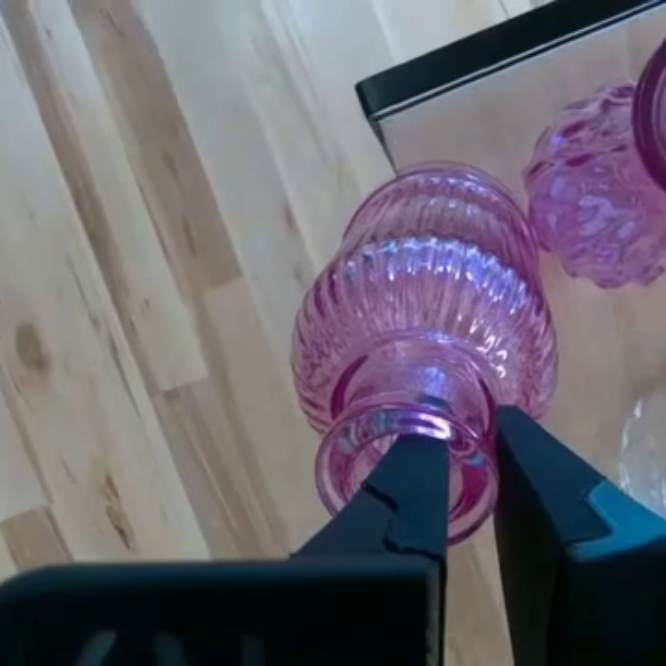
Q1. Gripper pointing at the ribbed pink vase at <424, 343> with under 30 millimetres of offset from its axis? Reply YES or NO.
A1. YES.

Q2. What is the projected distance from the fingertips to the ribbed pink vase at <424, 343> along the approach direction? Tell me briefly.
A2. Still 9 millimetres.

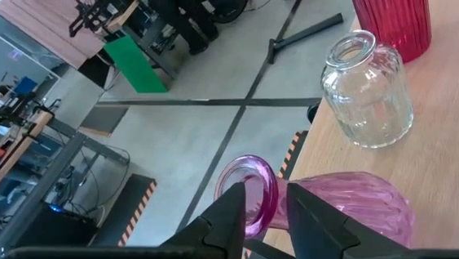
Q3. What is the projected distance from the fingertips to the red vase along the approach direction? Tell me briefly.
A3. Still 169 millimetres.

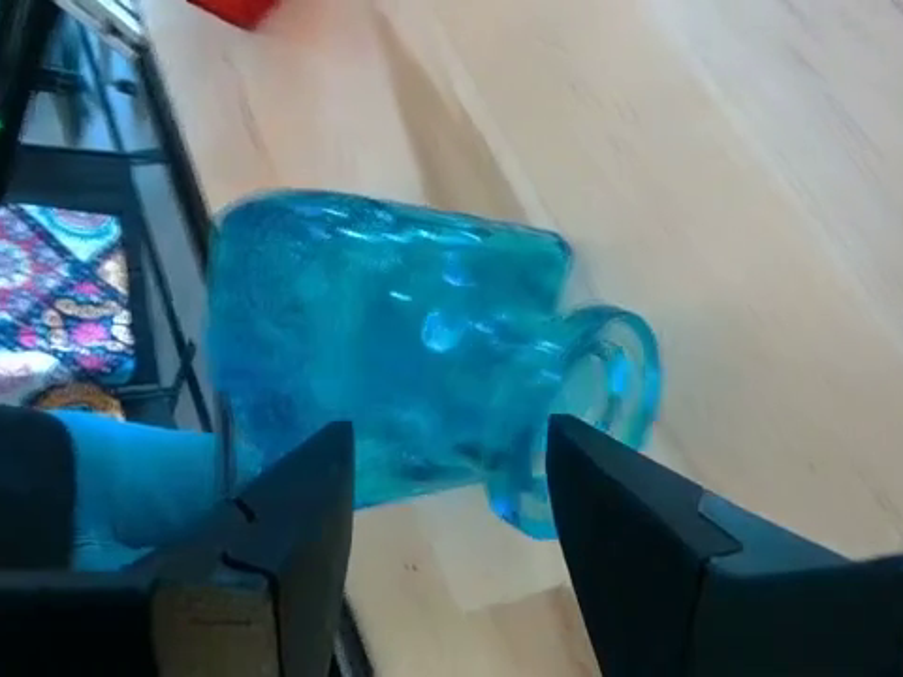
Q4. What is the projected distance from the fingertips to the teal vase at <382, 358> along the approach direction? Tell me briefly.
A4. Still 30 millimetres.

